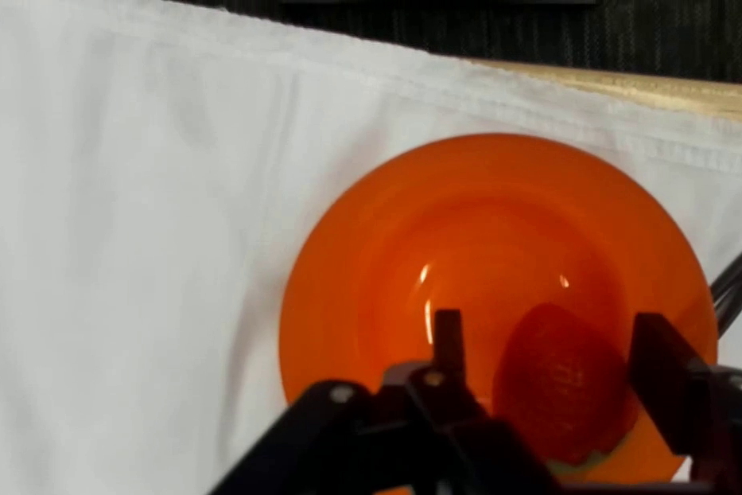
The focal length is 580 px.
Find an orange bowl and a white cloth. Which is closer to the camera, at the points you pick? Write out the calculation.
Orange bowl: pixel (495, 171), depth ≈ 17.5 cm
White cloth: pixel (122, 238), depth ≈ 21.1 cm
Comparison: 17.5 < 21.1
Closer: orange bowl
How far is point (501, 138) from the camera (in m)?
0.175
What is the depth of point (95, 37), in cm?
20.3
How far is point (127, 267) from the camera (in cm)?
21.2
